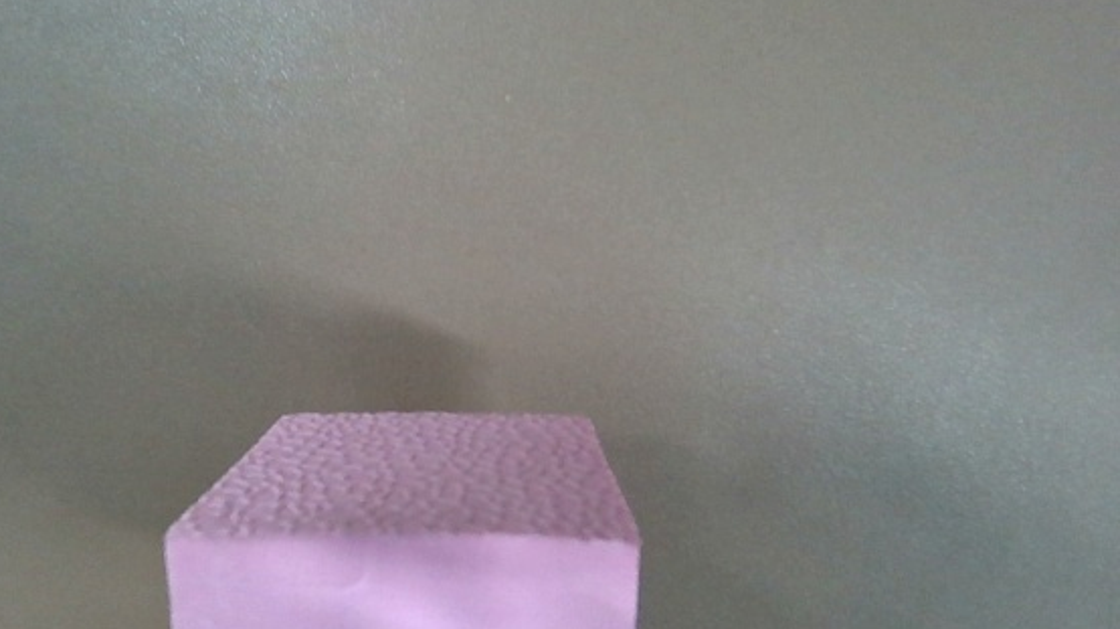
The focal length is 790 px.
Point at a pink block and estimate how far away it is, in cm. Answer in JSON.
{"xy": [403, 589], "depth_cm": 10.1}
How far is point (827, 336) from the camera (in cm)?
19.9
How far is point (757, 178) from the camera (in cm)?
19.3
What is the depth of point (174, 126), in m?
0.194
